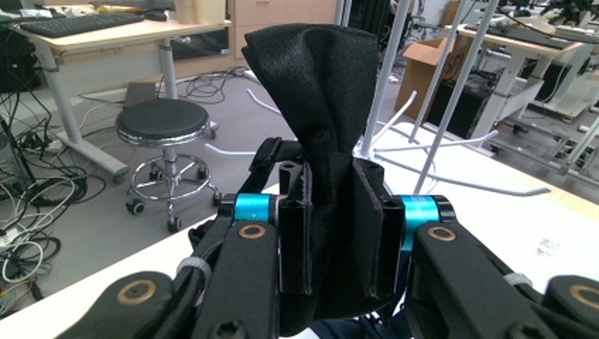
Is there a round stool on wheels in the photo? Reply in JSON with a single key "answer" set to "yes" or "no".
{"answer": "yes"}

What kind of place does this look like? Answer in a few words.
A cluttered lab or workshop

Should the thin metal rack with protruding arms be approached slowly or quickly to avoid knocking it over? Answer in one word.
Slowly

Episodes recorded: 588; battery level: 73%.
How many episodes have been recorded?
588 episodes have been recorded.

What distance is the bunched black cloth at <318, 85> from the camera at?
Approx. 0.3 feet

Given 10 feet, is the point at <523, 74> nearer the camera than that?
Yes

